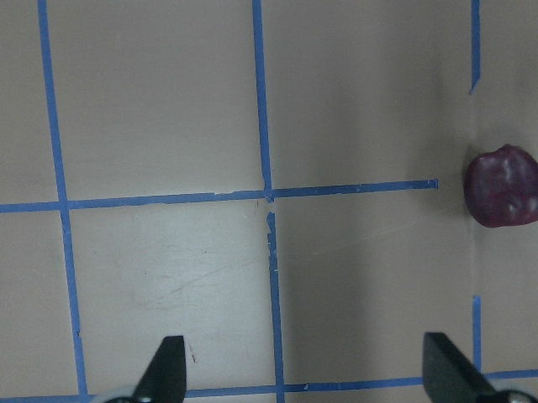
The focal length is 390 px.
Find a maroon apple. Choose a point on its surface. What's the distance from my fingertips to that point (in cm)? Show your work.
Where the fingertips would meet: at (301, 342), depth ~ 16.0 cm
Maroon apple: at (501, 176), depth ~ 40.1 cm
Forward = object depth - fingertip depth = 40.1 - 16.0 = 24.1 cm
Right of the fingertips ~ 22.4 cm
Down from the fingertips ~ -8.5 cm
Straight-line distance = sqrt(forward**2 + right**2 + down**2) = sqrt(24.1**2 + 22.4**2 + (-8.5)**2) = 34.0 cm
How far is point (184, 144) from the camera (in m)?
0.449
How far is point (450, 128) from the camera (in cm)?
44.7
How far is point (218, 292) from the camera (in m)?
0.465
